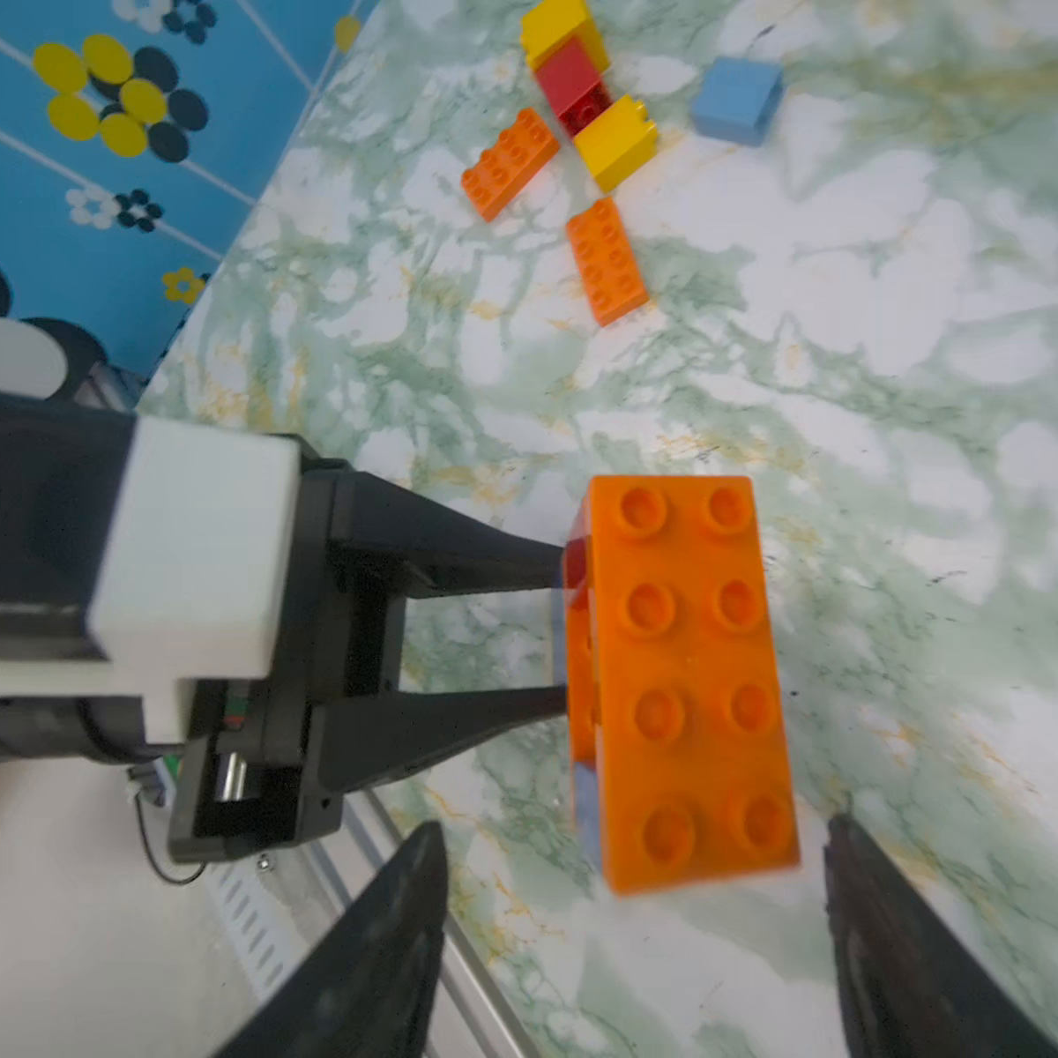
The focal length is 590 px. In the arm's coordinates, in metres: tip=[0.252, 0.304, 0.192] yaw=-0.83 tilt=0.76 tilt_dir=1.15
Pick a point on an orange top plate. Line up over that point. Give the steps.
Orange top plate: pixel (688, 679)
Spot straight below the gripper: (650, 859)
Error right in the image ≈ 0.008 m
Error up in the image ≈ 0.027 m
Image right, in the arm's axes = (cos(yaw), sin(yaw)) = (cos(-0.83), sin(-0.83)) = (0.675, -0.738)
Image up, in the arm's axes = (-sin(yaw), cos(yaw)) = (0.738, 0.675)
Move = error right × image right + error up × image up = 0.008 × (0.675, -0.738) + 0.027 × (0.738, 0.675) = (0.025, 0.012) m
Goal = tip + move = (0.252, 0.304) + (0.025, 0.012) = (0.277, 0.316) m
Length of the move = √(0.025² + 0.012²) = 0.028 m
Lined up to begin with (within 0.02 m)? 0.028 ≥ 0.02, so no
